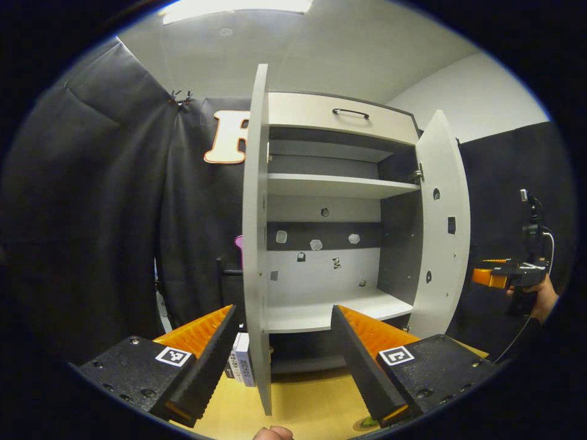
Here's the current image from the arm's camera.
| the spot at (307, 86) z distance from camera (centimetres) | 156.3 |
| more remote of the spot at (288, 312) and the spot at (310, 252) | spot at (310, 252) |
| measured depth of the spot at (326, 142) (centimetres) | 56.5 |
| the spot at (293, 219) distance from viewpoint (centimetres) | 71.5 |
| depth reading for the spot at (342, 299) (centimetres) | 65.4 |
| the spot at (236, 247) range from camera (centimetres) | 75.8 |
| line length the spot at (342, 299) to the spot at (326, 142) (centimetres) | 62.1 |
